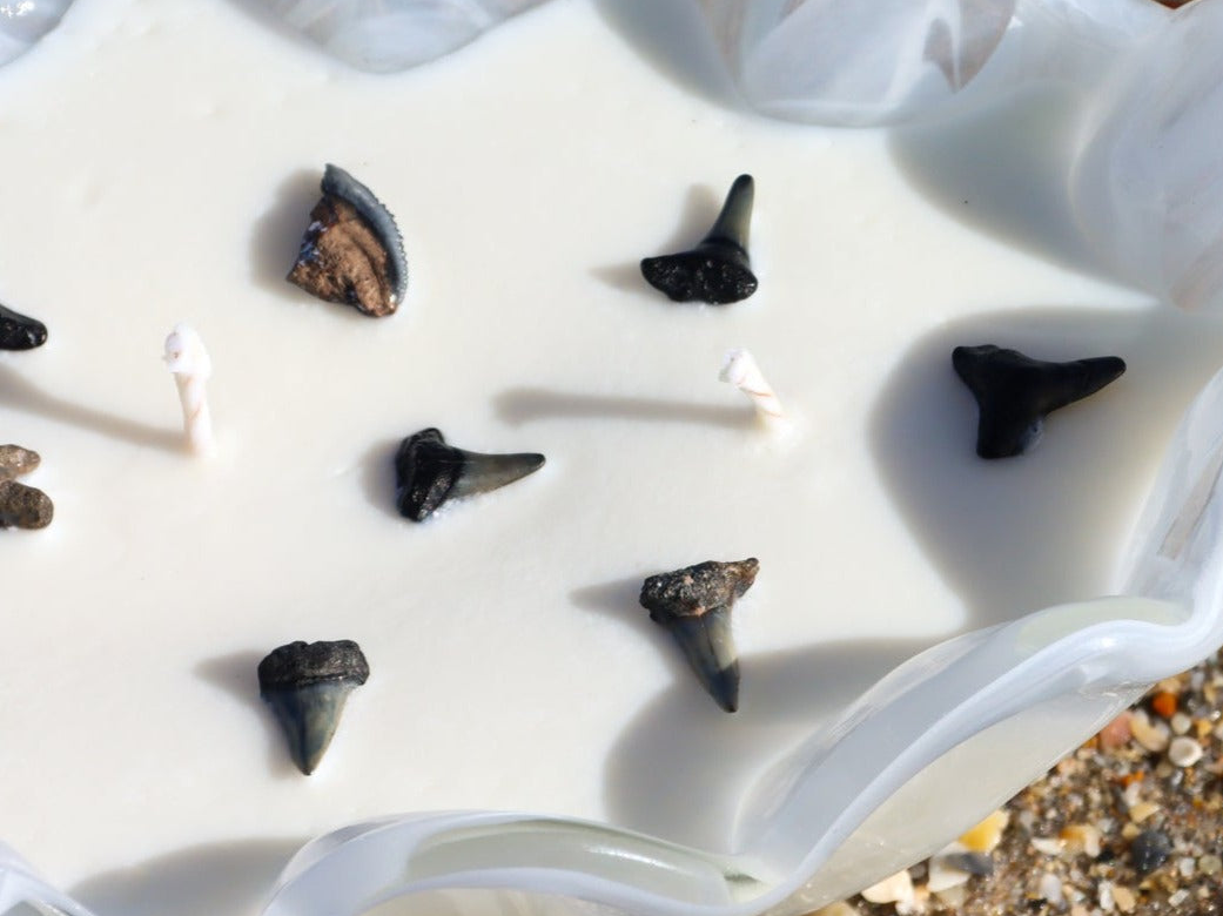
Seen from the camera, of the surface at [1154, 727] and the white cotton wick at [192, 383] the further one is the surface at [1154, 727].
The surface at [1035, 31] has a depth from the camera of 339 mm.
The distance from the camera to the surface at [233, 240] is 331 mm.
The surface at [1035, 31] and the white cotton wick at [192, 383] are 97 mm apart.
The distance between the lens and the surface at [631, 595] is 310 mm.
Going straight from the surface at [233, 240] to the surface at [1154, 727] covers 124 mm.
